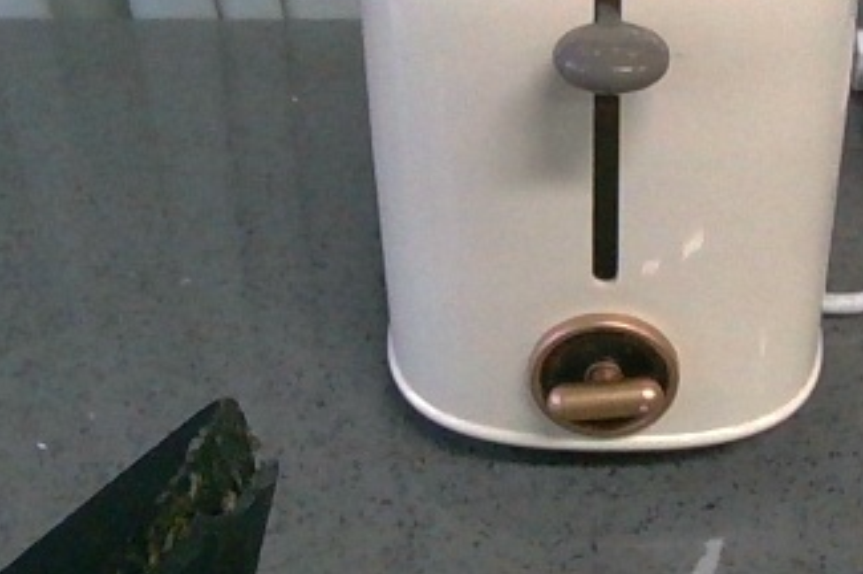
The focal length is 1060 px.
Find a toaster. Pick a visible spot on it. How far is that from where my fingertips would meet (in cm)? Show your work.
Where the fingertips would meet: at (690, 383), depth ≈ 10.2 cm
Toaster: at (612, 41), depth ≈ 22.1 cm
Ahead = object depth − fingertip depth = 22.1 − 10.2 = 11.9 cm
Right of the fingertips ≈ -0.4 cm
Down from the fingertips ≈ -5.0 cm
Distance = √(ahead² + right² + down²) = √(11.9² + (-0.4)² + (-5.0)²) = 12.9 cm
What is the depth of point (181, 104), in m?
0.52
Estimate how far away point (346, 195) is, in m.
0.45
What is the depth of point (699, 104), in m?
0.25
